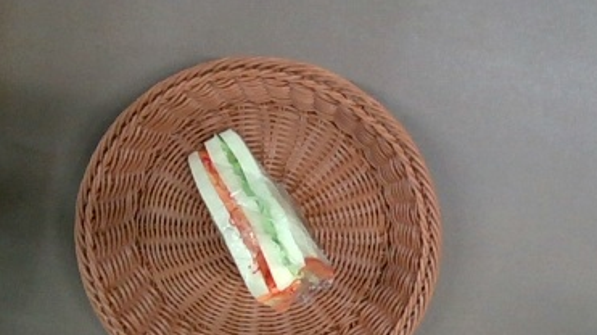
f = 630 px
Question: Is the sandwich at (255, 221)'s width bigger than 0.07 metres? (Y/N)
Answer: N

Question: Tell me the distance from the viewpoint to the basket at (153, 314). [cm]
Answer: About 54.4 centimetres

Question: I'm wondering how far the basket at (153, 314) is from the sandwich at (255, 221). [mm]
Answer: About 160 millimetres

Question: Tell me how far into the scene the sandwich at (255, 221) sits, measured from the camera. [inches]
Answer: About 17.9 inches

